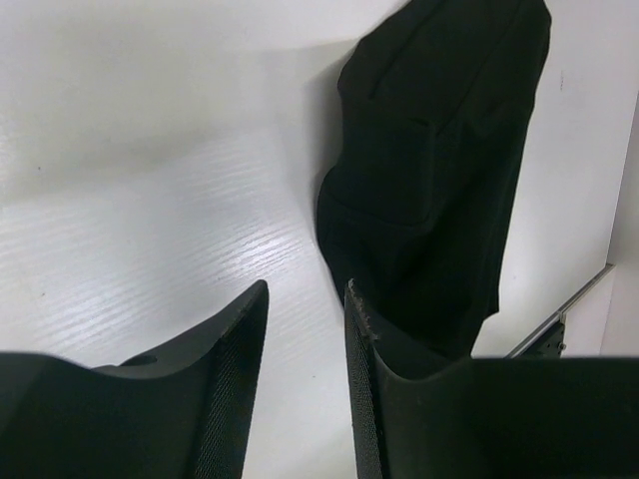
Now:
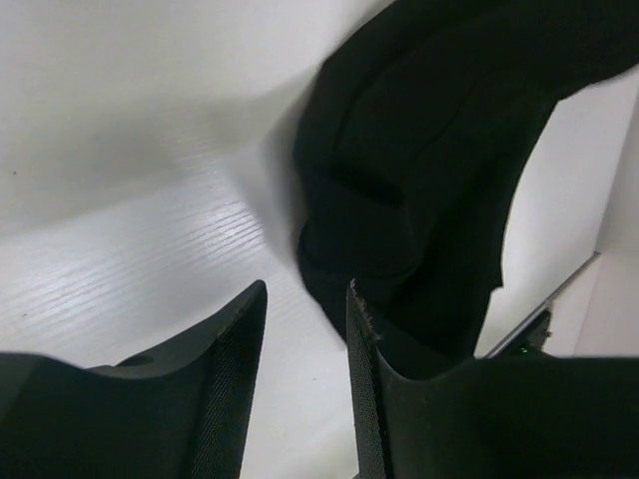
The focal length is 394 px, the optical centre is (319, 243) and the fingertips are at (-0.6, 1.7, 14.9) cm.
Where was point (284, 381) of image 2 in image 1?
[283, 376]
